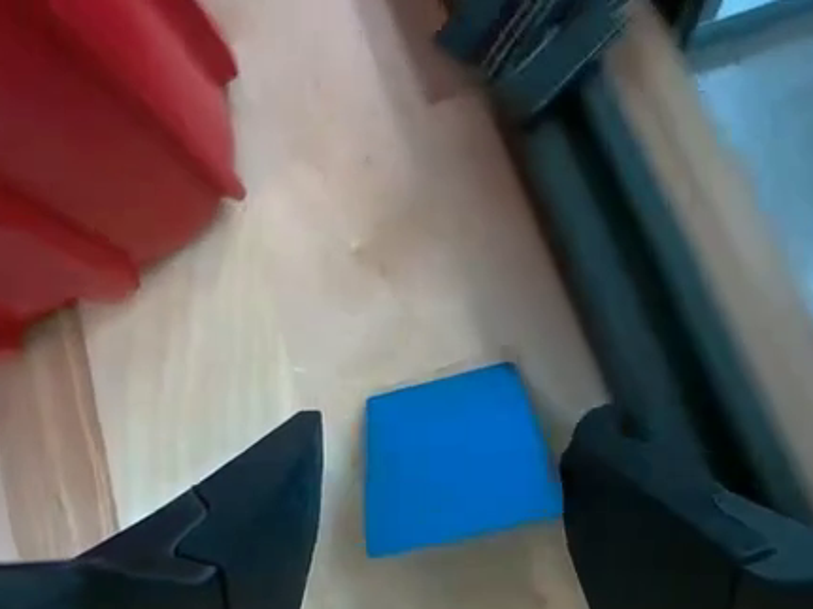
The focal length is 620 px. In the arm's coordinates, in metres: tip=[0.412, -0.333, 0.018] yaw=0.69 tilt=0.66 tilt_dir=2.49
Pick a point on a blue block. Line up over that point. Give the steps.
Blue block: pixel (451, 459)
Where the gripper would land: (452, 443)
Offset right in the picture: about 0.000 m
Offset up in the picture: about -0.003 m
Picture right, in the arm's axes = (cos(yaw), sin(yaw)) = (cos(0.69), sin(0.69)) = (0.771, 0.637)
Picture up, in the arm's axes = (-sin(yaw), cos(yaw)) = (-0.637, 0.771)
Move = offset right * picture right + offset up * picture up = 0.000 * (0.771, 0.637) + (-0.003) * (-0.637, 0.771) = (0.002, -0.002) m
Target = tip + move = (0.412, -0.333) + (0.002, -0.002) = (0.414, -0.335) m
Length of the move = sqrt(0.002^2 + (-0.002)^2) = 0.003 m
Lined up already (within 0.02 m)? 0.003 < 0.02, so yes
